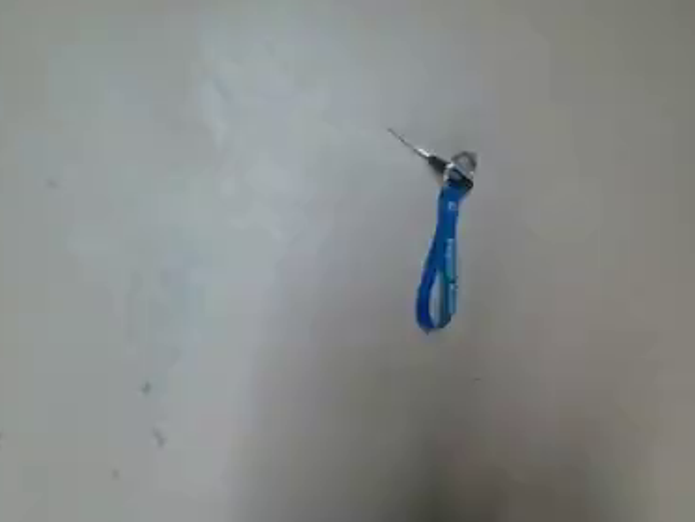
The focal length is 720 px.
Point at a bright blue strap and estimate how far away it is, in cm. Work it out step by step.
Pixel: (440, 258)
Edges: (432, 330), (450, 185)
Span in pixels = sqrt((450 - 432)^2 + (330 - 185)^2) = 146 px
True span ≈ 9.8 cm
Distance = focal length * true span / span in pixels = 720 * 9.8 / 146 = 48.3 cm
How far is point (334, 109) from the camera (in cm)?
46.8
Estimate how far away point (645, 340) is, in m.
0.52
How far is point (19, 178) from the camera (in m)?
0.45
